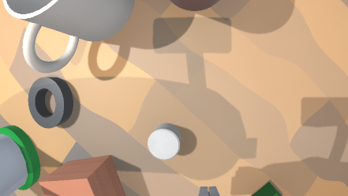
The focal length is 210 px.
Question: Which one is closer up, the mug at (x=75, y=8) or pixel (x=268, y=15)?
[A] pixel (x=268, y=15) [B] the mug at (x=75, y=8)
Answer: B

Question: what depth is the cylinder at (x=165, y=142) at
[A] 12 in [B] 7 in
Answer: B

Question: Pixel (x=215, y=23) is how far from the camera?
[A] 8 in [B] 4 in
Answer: A

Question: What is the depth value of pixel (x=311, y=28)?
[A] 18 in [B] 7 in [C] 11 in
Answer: B

